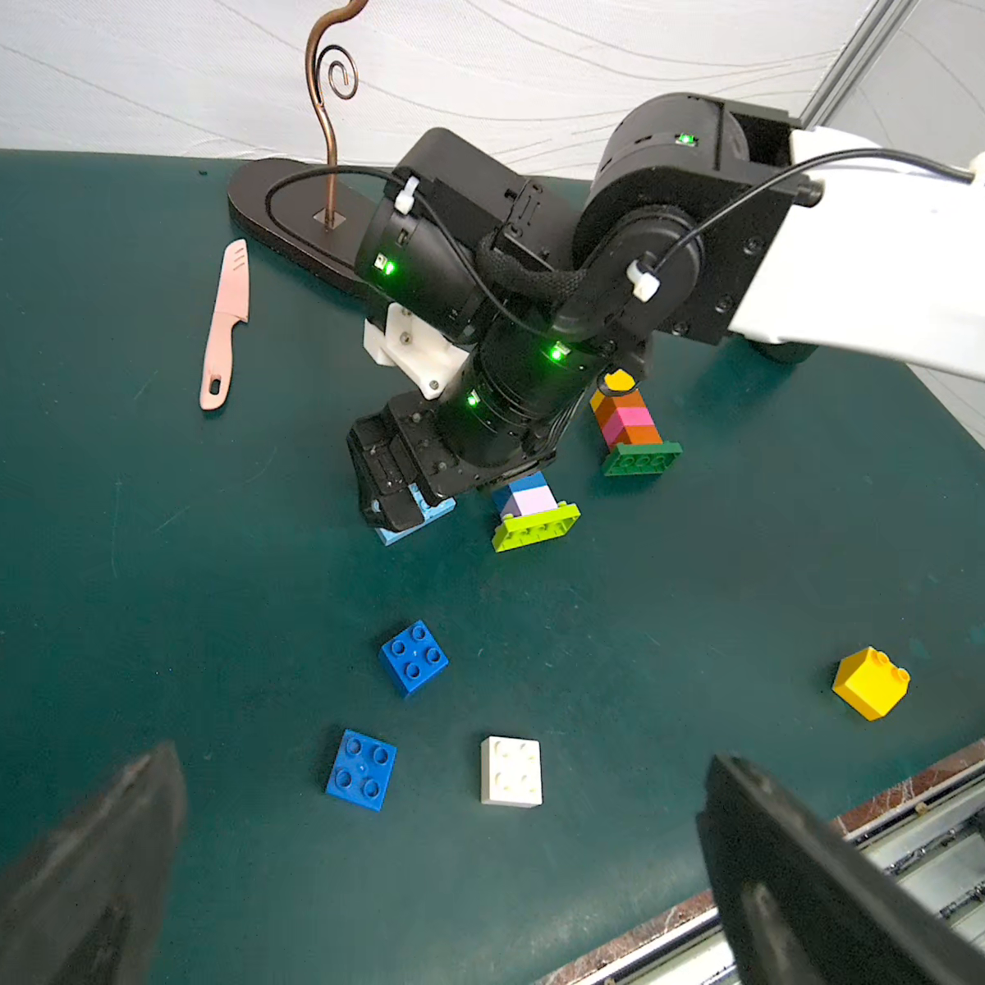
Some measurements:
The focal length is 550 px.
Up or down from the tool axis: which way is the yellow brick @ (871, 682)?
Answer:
It's down in the gripper's frame.
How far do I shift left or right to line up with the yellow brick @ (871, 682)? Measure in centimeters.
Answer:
31.2 cm to the right, approximately.
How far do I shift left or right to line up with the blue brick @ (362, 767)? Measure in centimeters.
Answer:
4.5 cm to the left, approximately.
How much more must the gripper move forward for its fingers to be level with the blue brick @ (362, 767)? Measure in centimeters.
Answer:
14.6 cm or so.
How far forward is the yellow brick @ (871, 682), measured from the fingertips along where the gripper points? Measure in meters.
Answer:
Something like 0.233 m.
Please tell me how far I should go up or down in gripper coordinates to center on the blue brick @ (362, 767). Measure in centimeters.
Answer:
You'd move 18.8 cm down.
